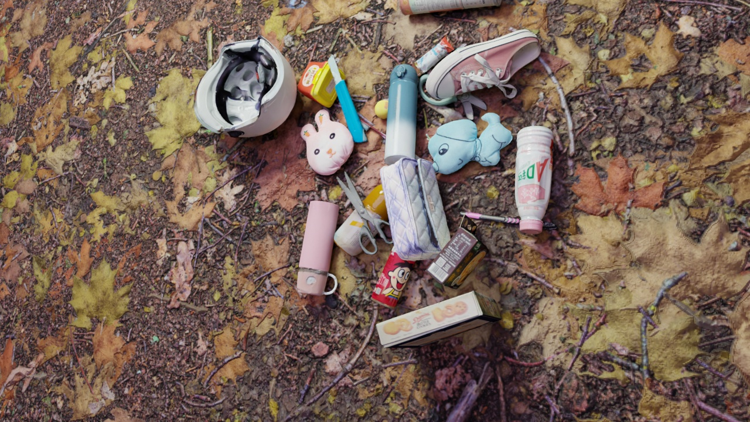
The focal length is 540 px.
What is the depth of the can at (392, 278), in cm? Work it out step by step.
Opposite edges: (402, 259), (381, 304)
Real size ≈ 9.9 cm
Size in pixels = √((402 − 381)² + (304 − 259)²) = 50 px
Depth = focal length × real size ÷ size in pixels = 540 × 9.9 ÷ 50 = 106.9 cm
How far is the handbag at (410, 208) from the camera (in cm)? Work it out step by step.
Opposite edges: (406, 157), (425, 260)
Real size ≈ 20.1 cm
Size in pixels = √((425 − 406)² + (260 − 157)²) = 105 px
Depth = focal length × real size ÷ size in pixels = 540 × 20.1 ÷ 105 = 103.4 cm
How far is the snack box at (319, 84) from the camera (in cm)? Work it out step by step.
Opposite edges: (326, 61), (326, 107)
Real size ≈ 10.6 cm
Size in pixels = 107 − 61 = 46 px
Depth = focal length × real size ÷ size in pixels = 540 × 10.6 ÷ 46 = 124.4 cm
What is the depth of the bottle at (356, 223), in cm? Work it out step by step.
Opposite edges: (352, 183), (352, 256)
Real size ≈ 15.3 cm
Size in pixels = 256 − 183 = 73 px
Depth = focal length × real size ÷ size in pixels = 540 × 15.3 ÷ 73 = 113.2 cm
